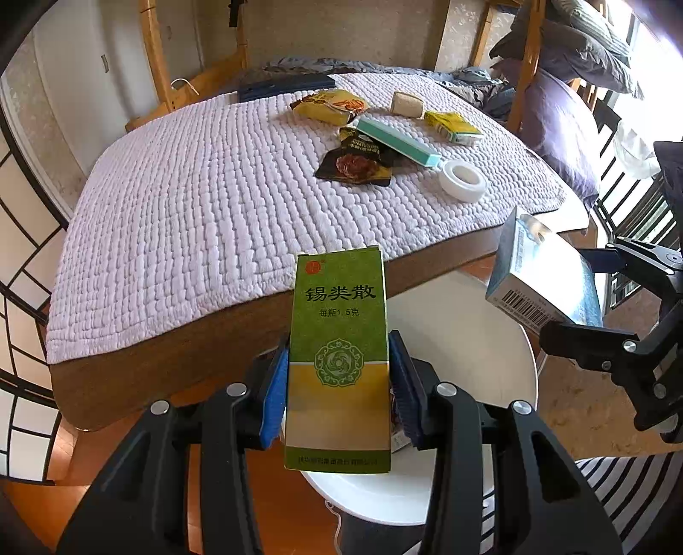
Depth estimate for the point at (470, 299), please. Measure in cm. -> approx. 27.9cm
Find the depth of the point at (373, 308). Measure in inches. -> approx. 4.1in
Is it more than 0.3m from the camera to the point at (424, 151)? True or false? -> false
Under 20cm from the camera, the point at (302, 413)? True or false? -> true
